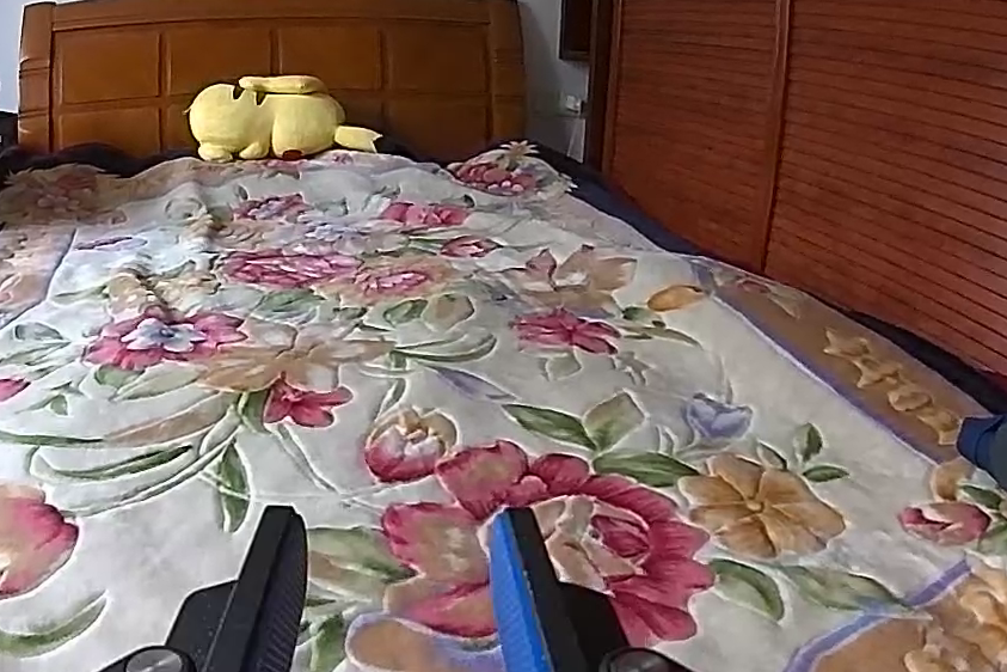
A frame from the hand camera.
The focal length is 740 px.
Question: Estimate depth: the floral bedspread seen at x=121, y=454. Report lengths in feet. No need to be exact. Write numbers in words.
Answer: Two feet.

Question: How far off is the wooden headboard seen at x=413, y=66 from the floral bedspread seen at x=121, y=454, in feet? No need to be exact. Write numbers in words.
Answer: Five feet.

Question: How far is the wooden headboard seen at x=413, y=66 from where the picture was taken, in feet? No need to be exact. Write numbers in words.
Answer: Six feet.

